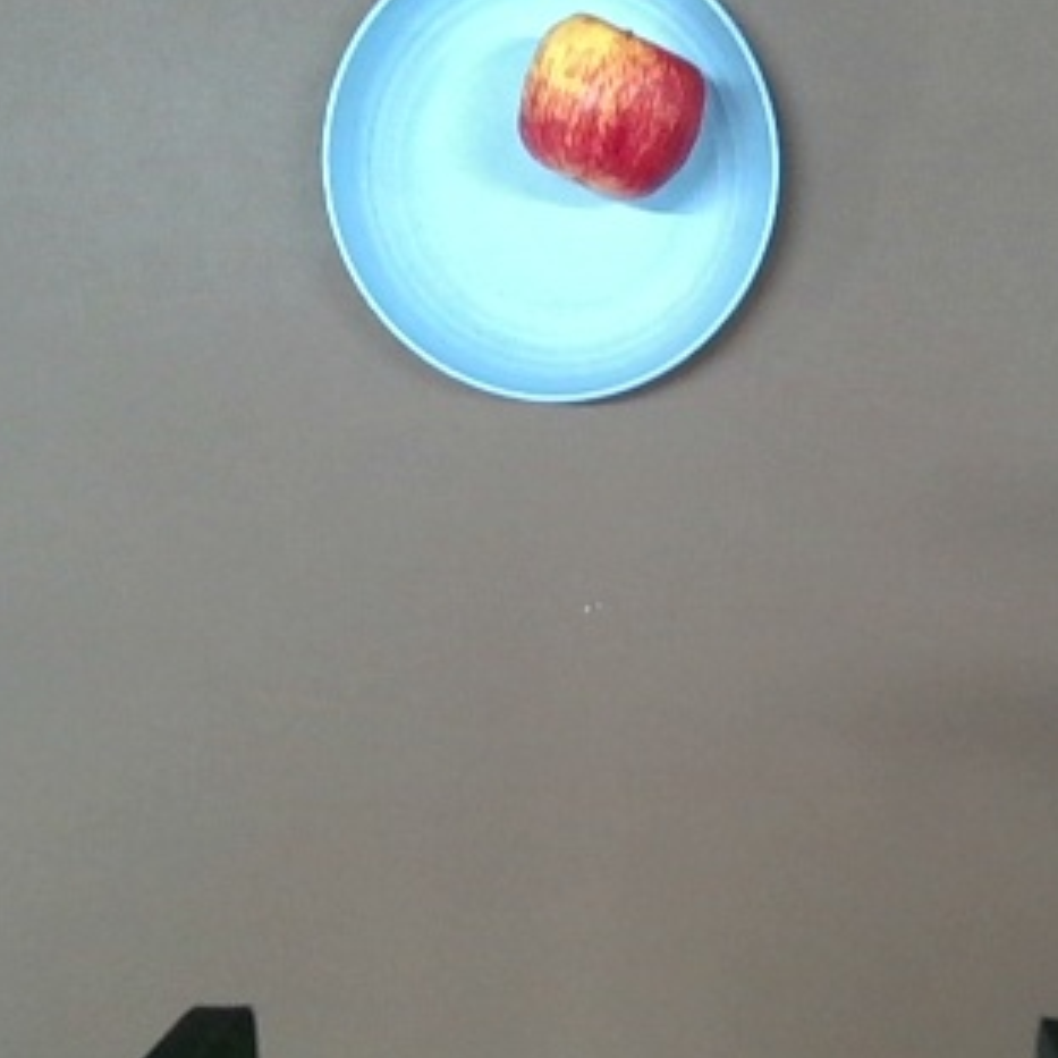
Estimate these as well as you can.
Operator: If you could just squeeze the apple at (610, 107) through an opening, would the plate at (542, 290) make it through that same opening?
Robot: no
Operator: If you resized a life-size image of the plate at (542, 290) to match the actual dimensions of the apple at (610, 107), would you be shrinking it?
Robot: yes
